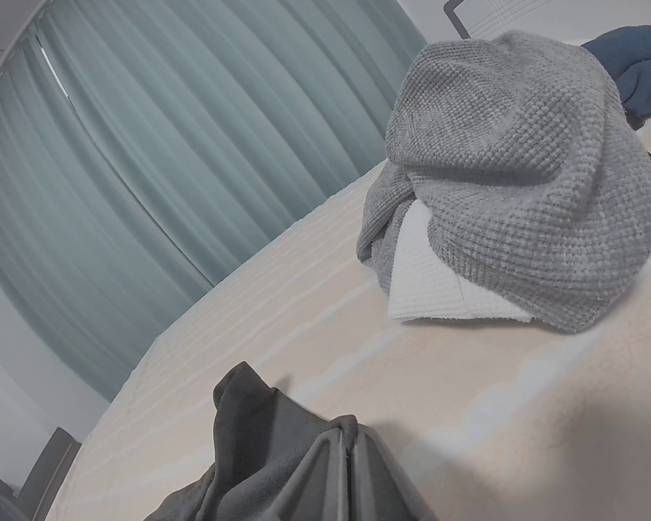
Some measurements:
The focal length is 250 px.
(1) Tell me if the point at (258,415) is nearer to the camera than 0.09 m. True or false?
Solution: False.
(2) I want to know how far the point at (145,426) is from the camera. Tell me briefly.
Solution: Relative to the camera, the point at (145,426) sits at a depth of 0.282 m.
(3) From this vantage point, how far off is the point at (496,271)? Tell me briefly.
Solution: The distance between the lens and the point at (496,271) is 0.082 m.
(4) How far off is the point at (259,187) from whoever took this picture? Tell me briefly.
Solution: The depth of the point at (259,187) is 1.257 m.
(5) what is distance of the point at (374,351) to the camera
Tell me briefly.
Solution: Relative to the camera, the point at (374,351) sits at a depth of 0.144 m.
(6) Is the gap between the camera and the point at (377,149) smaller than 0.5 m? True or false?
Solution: False.
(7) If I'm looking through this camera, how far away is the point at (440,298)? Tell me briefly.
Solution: Looking through the camera, the point at (440,298) is about 0.115 m away.
